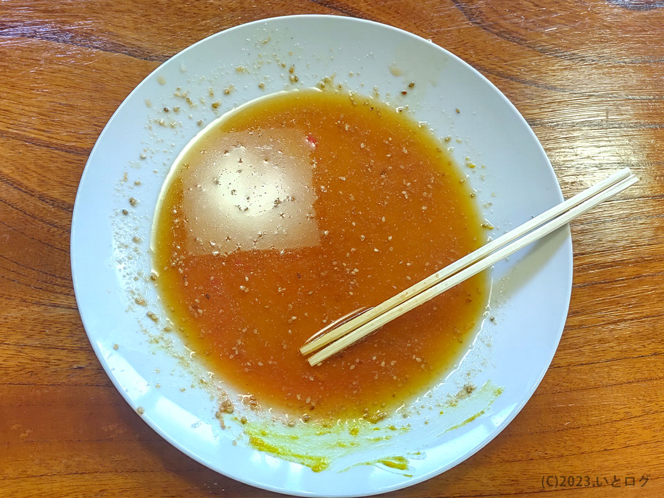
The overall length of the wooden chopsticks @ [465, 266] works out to 19.5 cm.
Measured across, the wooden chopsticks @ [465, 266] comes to 1.0 cm.
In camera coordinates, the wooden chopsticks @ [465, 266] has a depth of 25.3 cm.
